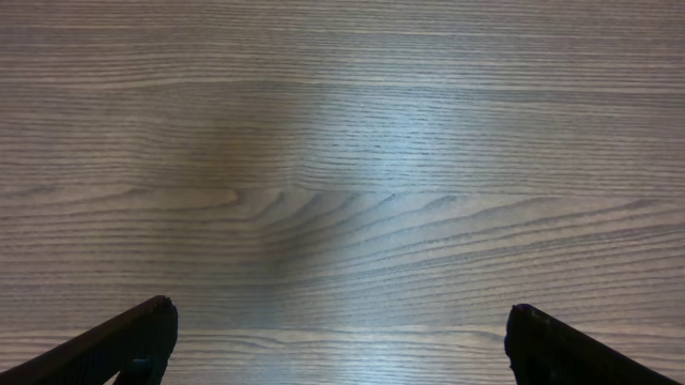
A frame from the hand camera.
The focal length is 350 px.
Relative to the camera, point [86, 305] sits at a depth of 11.5 inches.
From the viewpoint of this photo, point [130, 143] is 11.1 inches away.
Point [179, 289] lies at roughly 11.6 inches from the camera.
